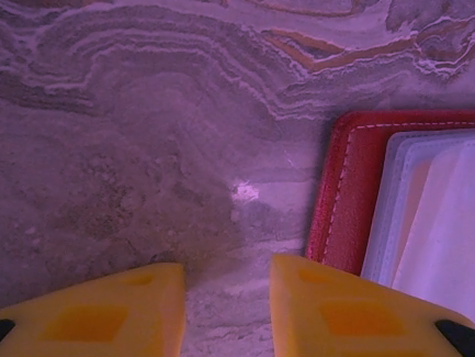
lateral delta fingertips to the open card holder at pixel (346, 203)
Probably 0.028 m right.

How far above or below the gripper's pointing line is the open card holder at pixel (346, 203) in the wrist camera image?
About 0.010 m up.

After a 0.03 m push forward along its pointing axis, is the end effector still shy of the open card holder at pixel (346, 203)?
no

